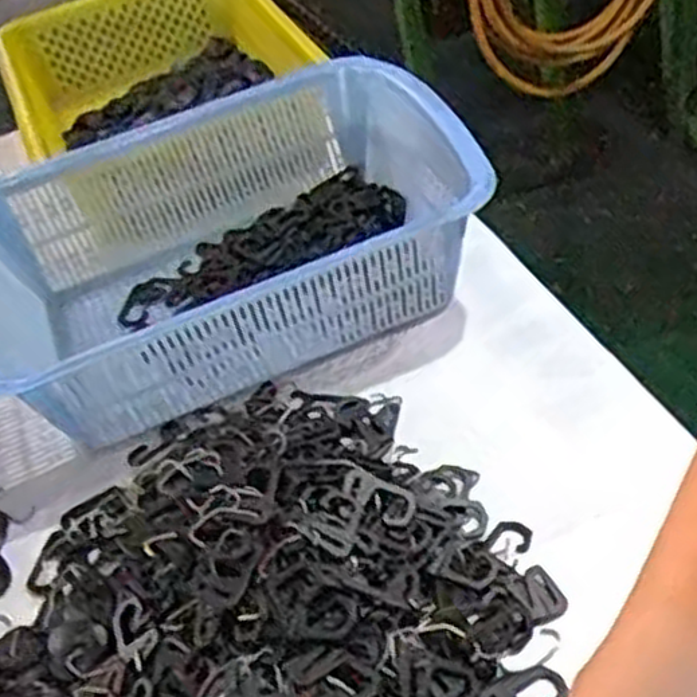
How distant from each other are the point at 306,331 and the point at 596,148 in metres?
1.450

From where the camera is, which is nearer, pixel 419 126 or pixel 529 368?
pixel 529 368

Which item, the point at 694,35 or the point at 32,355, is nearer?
the point at 32,355

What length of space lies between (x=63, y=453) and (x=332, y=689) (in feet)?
0.967

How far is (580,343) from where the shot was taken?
66.0 centimetres

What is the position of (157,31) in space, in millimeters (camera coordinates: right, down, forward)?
(-209, -350, 1128)

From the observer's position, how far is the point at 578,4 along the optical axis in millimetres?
2613

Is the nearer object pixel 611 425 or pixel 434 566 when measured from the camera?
pixel 434 566

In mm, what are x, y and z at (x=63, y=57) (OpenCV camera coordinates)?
(-296, -304, 1075)

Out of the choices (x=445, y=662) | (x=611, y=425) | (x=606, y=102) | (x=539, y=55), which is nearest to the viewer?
(x=445, y=662)

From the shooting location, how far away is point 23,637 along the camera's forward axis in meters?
0.559

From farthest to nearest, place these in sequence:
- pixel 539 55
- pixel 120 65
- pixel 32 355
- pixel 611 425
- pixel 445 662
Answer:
pixel 539 55 > pixel 120 65 > pixel 32 355 > pixel 611 425 > pixel 445 662

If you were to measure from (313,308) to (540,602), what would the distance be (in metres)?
0.245

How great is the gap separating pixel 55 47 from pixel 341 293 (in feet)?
1.930

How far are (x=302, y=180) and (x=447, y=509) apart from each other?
401mm

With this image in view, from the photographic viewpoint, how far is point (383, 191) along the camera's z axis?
79.7cm

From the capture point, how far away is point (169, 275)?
80.3 cm

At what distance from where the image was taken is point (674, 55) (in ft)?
6.063

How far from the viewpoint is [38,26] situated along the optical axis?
1078 millimetres

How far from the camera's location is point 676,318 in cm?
196.7

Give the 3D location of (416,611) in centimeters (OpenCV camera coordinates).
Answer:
(3.5, 13.5, 49.1)

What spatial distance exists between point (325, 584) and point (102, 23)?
78.2 cm

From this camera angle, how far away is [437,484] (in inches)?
22.71
